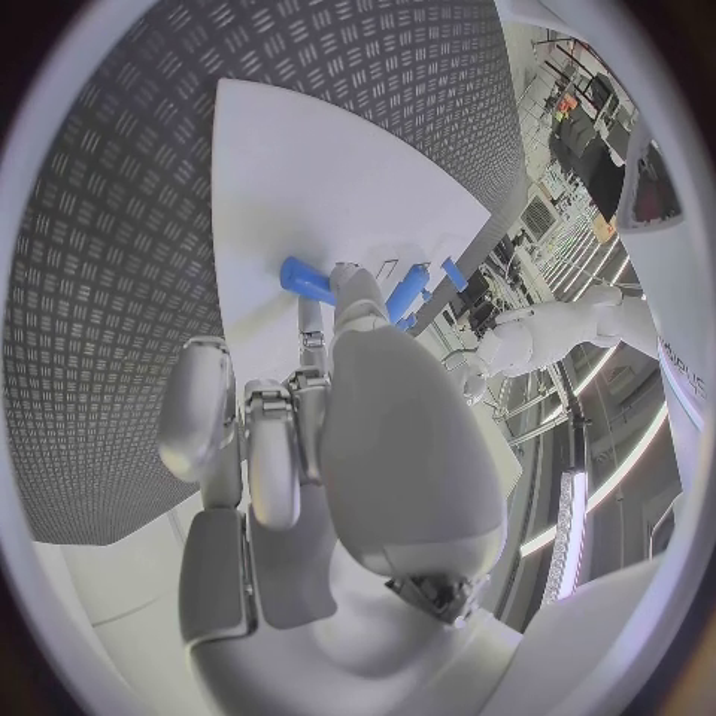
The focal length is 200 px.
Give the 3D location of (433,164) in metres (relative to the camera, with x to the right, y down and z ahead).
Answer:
(0.059, -0.111, 0.112)

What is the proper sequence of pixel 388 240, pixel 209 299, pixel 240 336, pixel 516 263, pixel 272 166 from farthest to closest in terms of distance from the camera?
pixel 516 263
pixel 388 240
pixel 240 336
pixel 209 299
pixel 272 166

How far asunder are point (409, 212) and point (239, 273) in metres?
0.13

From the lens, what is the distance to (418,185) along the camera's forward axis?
0.396 ft

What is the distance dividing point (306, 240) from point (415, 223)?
104mm

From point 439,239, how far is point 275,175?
8.01 inches

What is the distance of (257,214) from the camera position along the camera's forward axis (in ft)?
0.24

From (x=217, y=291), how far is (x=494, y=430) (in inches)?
56.88

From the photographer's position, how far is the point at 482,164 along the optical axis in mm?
141

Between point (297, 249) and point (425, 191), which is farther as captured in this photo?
point (425, 191)

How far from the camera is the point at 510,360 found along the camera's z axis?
34.9 cm

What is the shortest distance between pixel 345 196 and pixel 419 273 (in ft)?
0.34

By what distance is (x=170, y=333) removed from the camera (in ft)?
0.27

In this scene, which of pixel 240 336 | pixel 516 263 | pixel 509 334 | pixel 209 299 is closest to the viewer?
pixel 209 299

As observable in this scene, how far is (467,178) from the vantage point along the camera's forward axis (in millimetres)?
148

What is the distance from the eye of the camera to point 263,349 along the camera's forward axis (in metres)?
0.15

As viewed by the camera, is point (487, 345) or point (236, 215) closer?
point (236, 215)

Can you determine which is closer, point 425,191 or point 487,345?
point 425,191

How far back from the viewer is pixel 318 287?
0.12 m

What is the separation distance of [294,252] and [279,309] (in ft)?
0.12

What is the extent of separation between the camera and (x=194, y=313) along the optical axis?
8.8 centimetres

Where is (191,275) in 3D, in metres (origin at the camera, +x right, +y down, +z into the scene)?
(-0.074, -0.030, 0.073)

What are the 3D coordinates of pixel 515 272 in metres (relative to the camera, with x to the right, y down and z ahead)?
(0.623, -0.259, 0.585)
